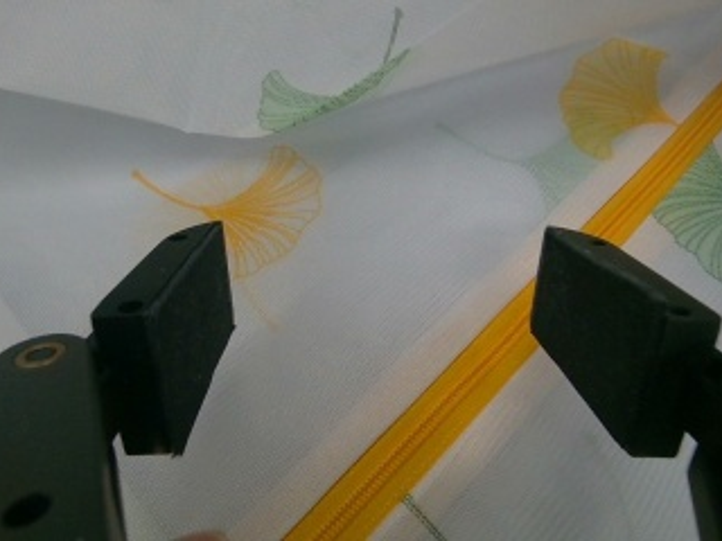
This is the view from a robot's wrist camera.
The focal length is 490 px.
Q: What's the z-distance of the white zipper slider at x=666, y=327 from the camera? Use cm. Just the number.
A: not in this picture
